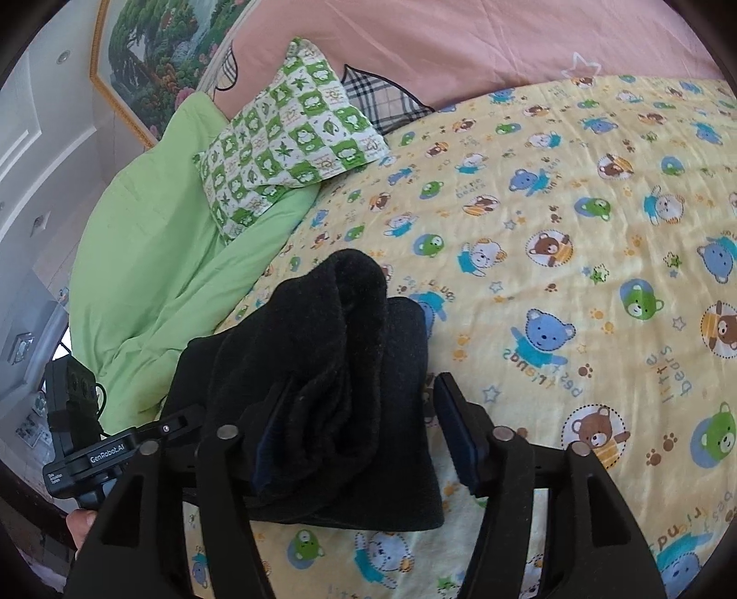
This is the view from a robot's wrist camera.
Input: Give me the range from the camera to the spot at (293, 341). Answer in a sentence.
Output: The range from the camera to the spot at (293, 341) is 11.2 centimetres.
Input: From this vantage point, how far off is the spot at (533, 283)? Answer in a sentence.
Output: The camera is separated from the spot at (533, 283) by 14.3 centimetres.
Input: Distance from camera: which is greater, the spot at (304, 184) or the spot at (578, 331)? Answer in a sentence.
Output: Of the spot at (304, 184) and the spot at (578, 331), the one with the larger depth is the spot at (304, 184).
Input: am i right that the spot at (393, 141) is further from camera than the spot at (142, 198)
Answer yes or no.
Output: No
